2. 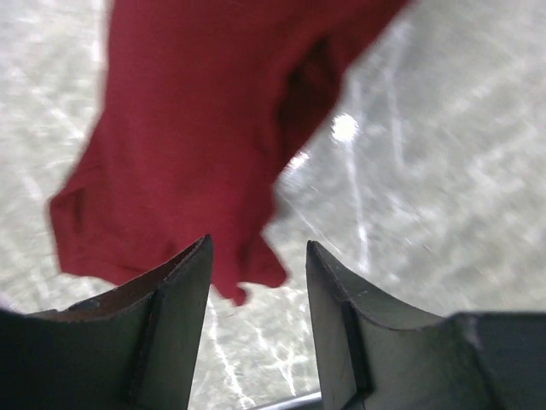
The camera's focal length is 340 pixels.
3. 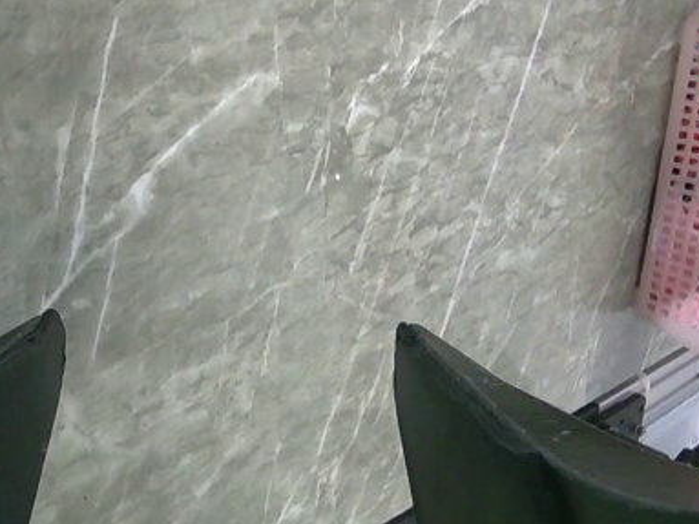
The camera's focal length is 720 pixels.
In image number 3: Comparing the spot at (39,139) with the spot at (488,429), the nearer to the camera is the spot at (488,429).
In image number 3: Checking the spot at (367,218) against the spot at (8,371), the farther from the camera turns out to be the spot at (367,218).
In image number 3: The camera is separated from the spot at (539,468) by 8.0 cm.
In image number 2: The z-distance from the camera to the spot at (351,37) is 17.3 cm.
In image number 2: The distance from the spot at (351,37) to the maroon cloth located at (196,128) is 10.0 cm.
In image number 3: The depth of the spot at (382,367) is 46.6 cm.
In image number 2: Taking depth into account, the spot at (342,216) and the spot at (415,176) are 5.5 cm apart.
